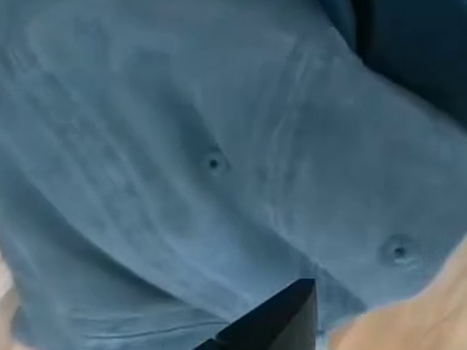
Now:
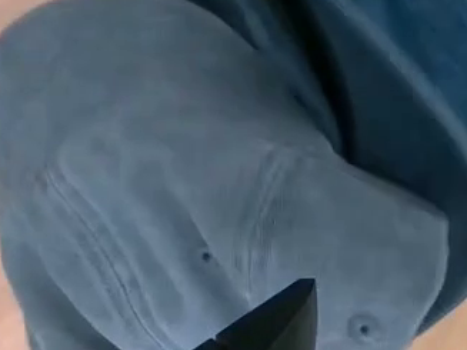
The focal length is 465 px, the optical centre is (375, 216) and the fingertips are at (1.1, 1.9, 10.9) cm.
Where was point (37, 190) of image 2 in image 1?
[1, 72]
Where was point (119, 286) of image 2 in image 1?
[113, 192]
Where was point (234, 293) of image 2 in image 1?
[254, 206]
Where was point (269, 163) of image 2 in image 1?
[295, 61]
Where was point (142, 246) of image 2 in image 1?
[137, 147]
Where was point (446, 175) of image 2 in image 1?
out of view
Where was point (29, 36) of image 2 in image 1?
out of view
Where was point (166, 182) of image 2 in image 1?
[171, 77]
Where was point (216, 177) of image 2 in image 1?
[231, 74]
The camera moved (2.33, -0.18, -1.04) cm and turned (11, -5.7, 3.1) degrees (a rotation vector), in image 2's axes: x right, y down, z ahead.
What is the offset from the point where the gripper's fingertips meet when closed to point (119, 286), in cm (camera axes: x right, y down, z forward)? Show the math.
Match in image 1: (113, 192)
Lens distortion: small
Corrected for the turn = (113, 192) rotated by (-11, 5.7, -3.1) degrees = (170, 293)
Shift in x = 170 - 119 = 51 px
Pixels from centre = 170 - 375 = -205 px
Depth = (focal length * move right - pixels from centre * move ahead) / shift = (465 * 2.33 - (-205) * (-1.04)) / 51 = (1083.45 - 213.2) / 51 = 870.25 / 51 = 17.1 cm
Right of the camera = (x - centre x) * depth / focal length = (119 - 375) * 17.1 / 465 = -9.4 cm
Down from the camera = (y - centre y) * depth / focal length = (286 - 216) * 17.1 / 465 = 2.6 cm
Offset = (right, down, depth) - fingertips = (-9.4, 2.6, 17.1) - (1.1, 1.9, 10.9) = (-10.5, 0.7, 6.2) cm
Is that point where the fingertips would close? no
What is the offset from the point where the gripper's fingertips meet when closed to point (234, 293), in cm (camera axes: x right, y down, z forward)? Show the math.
Match in image 1: (254, 206)
Lens distortion: small
Corrected for the turn = (254, 206) rotated by (-11, 5.7, -3.1) degrees = (303, 301)
Shift in x = 303 - 234 = 69 px
Pixels from centre = 303 - 375 = -72 px
Depth = (focal length * move right - pixels from centre * move ahead) / shift = (465 * 2.33 - (-72) * (-1.04)) / 69 = (1083.45 - 74.88) / 69 = 1008.57 / 69 = 14.6 cm
Right of the camera = (x - centre x) * depth / focal length = (234 - 375) * 14.6 / 465 = -4.4 cm
Down from the camera = (y - centre y) * depth / focal length = (293 - 216) * 14.6 / 465 = 2.4 cm
Offset = (right, down, depth) - fingertips = (-4.4, 2.4, 14.6) - (1.1, 1.9, 10.9) = (-5.5, 0.5, 3.7) cm
Is that point where the fingertips would close? no
